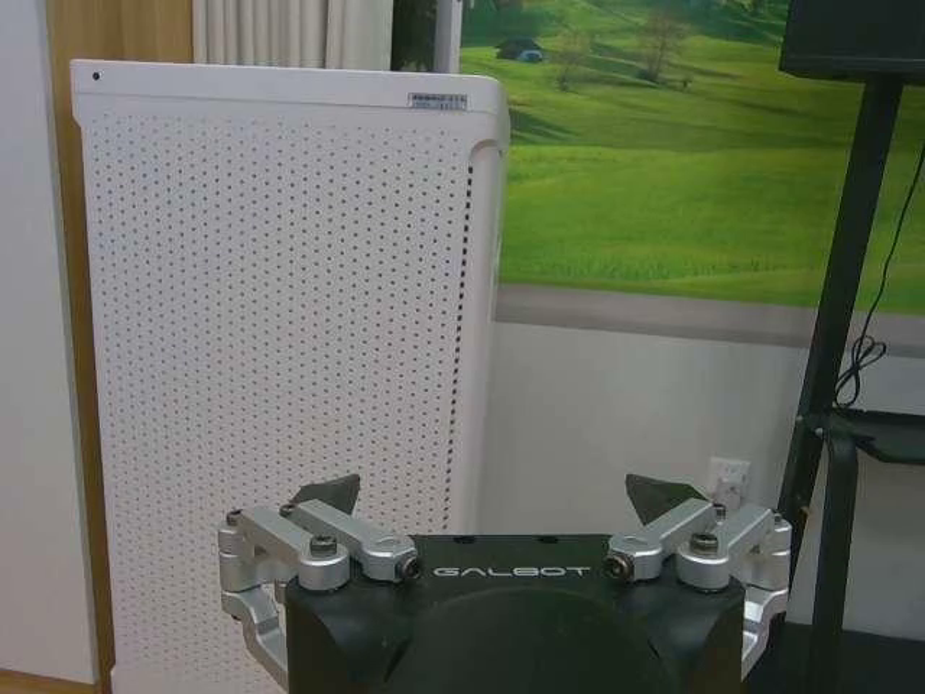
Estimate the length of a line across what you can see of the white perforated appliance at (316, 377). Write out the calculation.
True size: about 56.2 cm
Edges: (97, 377), (484, 377)
Apparent size = 484 - 97 = 387 px
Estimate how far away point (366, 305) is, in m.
0.739
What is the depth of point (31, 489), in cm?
90.7
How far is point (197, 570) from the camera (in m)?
0.866
